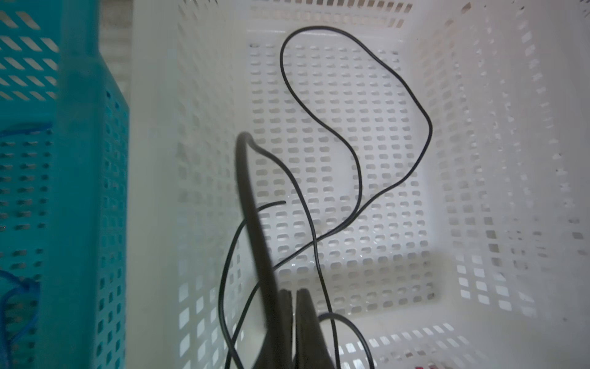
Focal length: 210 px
Operator: Please determine how far apart the surface at <387, 139> and the surface at <299, 284> are.
[1] 14 inches
[2] 29 inches
[3] 6 inches
[4] 3 inches
Robot: 3
Operator: Distance of the surface at <504, 290> from the lens?
[1] 9 inches
[2] 5 inches
[3] 6 inches
Robot: 3
Operator: Please give distance of the surface at <168, 279> from the surface at <504, 290>.
[1] 2 inches
[2] 5 inches
[3] 9 inches
Robot: 3
Operator: Is the separation between the surface at <517, 347> and the camera under 4.1 inches?
[1] No
[2] Yes
Robot: 1
Operator: what depth is the surface at <168, 279> at
[1] 1 inch
[2] 2 inches
[3] 3 inches
Robot: 3
Operator: I want to know how far the surface at <283, 224> is from the camera.
[1] 14 inches
[2] 2 inches
[3] 7 inches
[4] 4 inches
Robot: 3
Operator: Let me know the depth of the surface at <492, 17>.
[1] 3 inches
[2] 6 inches
[3] 12 inches
[4] 23 inches
Robot: 2
